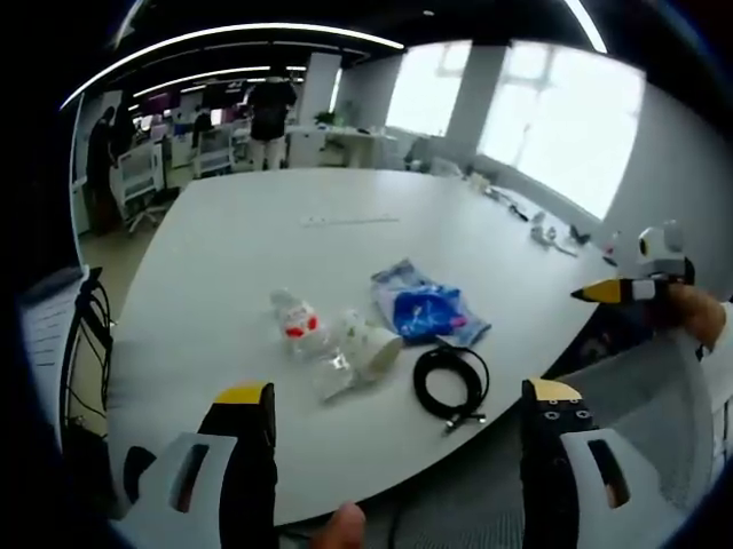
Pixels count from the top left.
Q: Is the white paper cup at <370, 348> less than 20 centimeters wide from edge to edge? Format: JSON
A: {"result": true}
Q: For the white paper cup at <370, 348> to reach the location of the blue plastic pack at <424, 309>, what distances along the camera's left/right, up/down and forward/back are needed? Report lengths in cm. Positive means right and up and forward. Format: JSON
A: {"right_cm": 7.9, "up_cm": 3.3, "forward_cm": 11.5}
